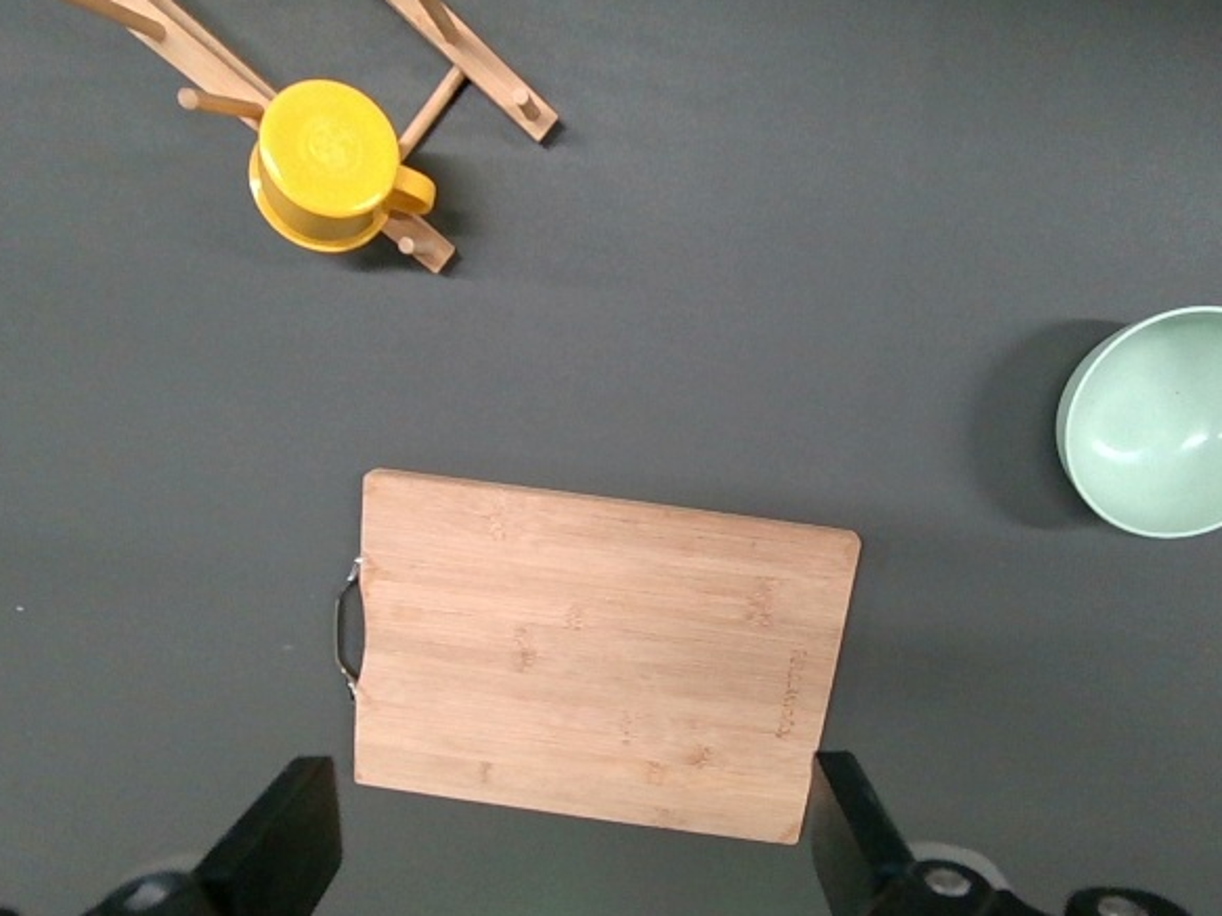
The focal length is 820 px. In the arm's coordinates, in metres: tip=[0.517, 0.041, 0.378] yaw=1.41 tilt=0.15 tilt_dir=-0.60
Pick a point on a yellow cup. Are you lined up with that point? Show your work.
Yellow cup: pixel (332, 164)
Going straight down, the gripper lands at: (650, 462)
Error right in the picture ≈ -0.152 m
Error up in the picture ≈ 0.173 m
Picture right, in the arm's axes = (cos(yaw), sin(yaw)) = (cos(1.41), sin(1.41)) = (0.160, 0.987)
Picture up, in the arm's axes = (-sin(yaw), cos(yaw)) = (-0.987, 0.160)
Move = error right * picture right + error up * picture up = -0.152 * (0.160, 0.987) + 0.173 * (-0.987, 0.160) = (-0.195, -0.122) m
Target = tip + move = (0.517, 0.041) + (-0.195, -0.122) = (0.322, -0.081) m
Distance to move = sqrt((-0.195)^2 + (-0.122)^2) = 0.230 m
Lined up (within 0.02 m)? 0.230 >= 0.02, so no
